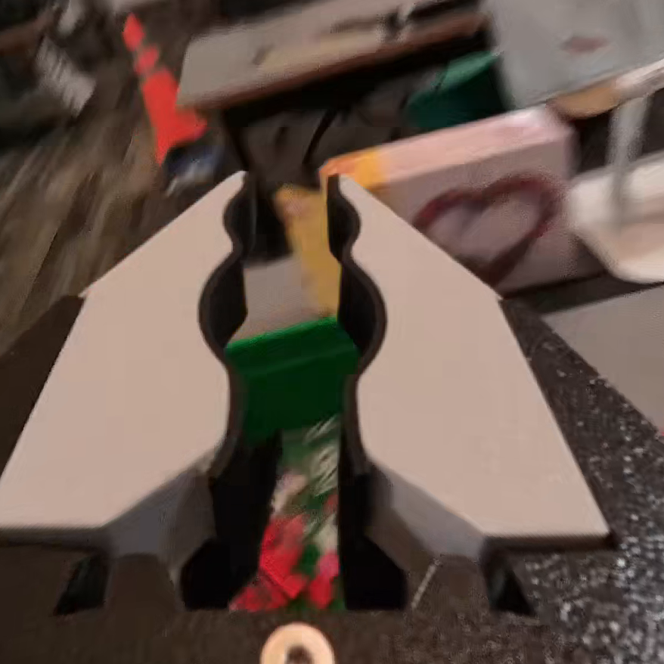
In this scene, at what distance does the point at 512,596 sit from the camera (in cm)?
6.6

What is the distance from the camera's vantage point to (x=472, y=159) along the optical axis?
0.462 m

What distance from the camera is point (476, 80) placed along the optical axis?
2.148m

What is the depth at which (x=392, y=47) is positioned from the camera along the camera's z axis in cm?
153.1

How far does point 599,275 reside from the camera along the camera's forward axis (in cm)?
54.1

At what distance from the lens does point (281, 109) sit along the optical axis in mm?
1743

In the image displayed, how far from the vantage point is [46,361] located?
8.2 cm
